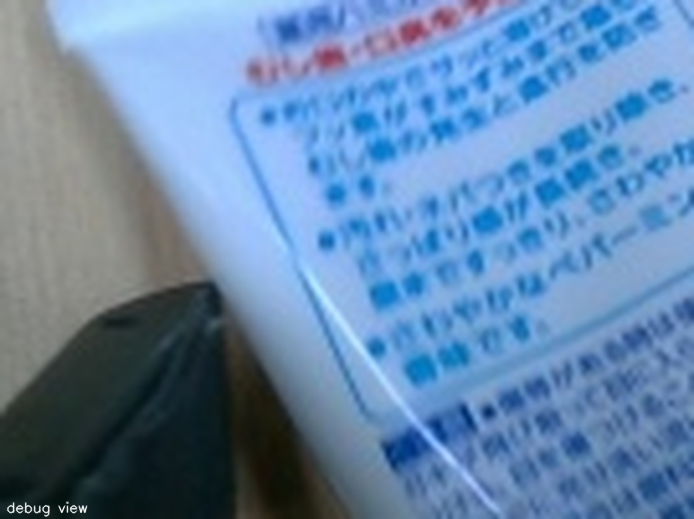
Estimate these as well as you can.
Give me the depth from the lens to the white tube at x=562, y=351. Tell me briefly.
The depth is 8.3 centimeters.
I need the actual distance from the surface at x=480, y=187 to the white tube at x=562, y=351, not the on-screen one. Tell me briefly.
About 1.4 centimeters apart.
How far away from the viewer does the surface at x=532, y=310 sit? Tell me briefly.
Close to 8.4 centimeters.
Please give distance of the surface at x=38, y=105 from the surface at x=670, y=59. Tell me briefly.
6.4 centimeters or so.
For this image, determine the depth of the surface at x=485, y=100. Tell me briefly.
Around 8.7 centimeters.
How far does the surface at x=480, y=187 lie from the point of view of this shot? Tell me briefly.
Close to 8.6 centimeters.
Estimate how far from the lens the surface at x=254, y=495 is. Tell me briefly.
About 9.7 centimeters.
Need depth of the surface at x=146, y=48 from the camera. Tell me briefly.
It's roughly 11.1 centimeters from the lens.
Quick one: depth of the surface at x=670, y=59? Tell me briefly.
The camera is 8.5 centimeters from the surface at x=670, y=59.
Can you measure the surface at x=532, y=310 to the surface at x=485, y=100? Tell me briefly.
I'd say 1.7 centimeters.
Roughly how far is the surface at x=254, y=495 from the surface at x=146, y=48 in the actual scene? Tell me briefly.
The distance is about 4.4 centimeters.
